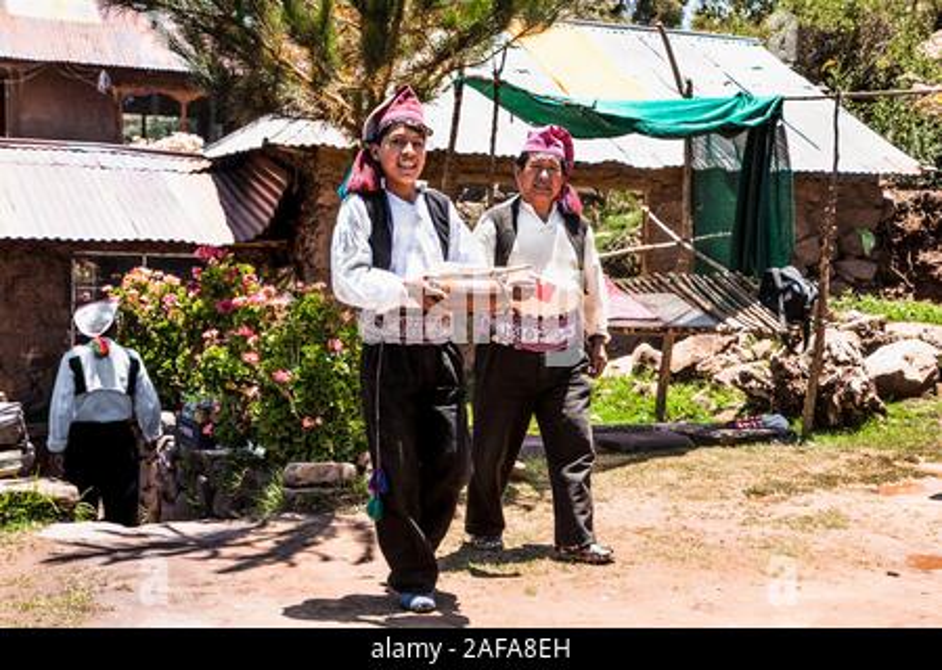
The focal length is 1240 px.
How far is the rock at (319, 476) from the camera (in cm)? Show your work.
Opposite edges: (281, 475), (357, 474)
True size ~ 37.8 cm
Apparent size = sqrt((357 - 281)**2 + (475 - 474)**2) = 76 px
Depth = focal length * true size / apparent size = 1240 * 37.8 / 76 = 616.7 cm
